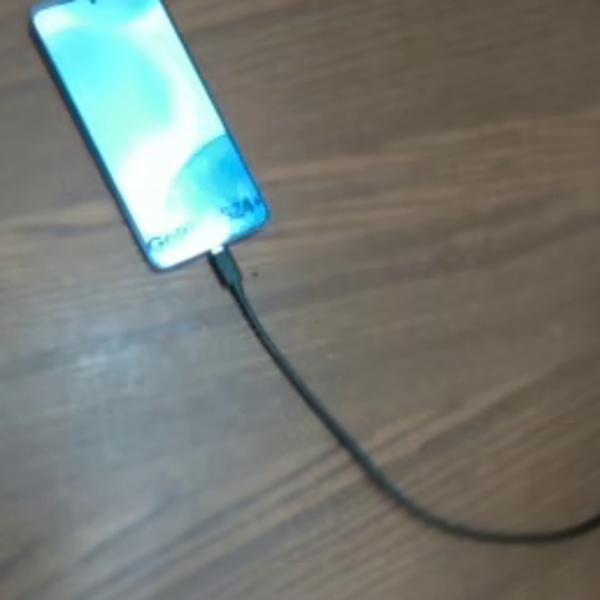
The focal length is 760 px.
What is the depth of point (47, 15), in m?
0.406
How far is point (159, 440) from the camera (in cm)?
40.1
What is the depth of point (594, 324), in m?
0.496
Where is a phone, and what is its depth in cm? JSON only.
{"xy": [175, 173], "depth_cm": 41.5}
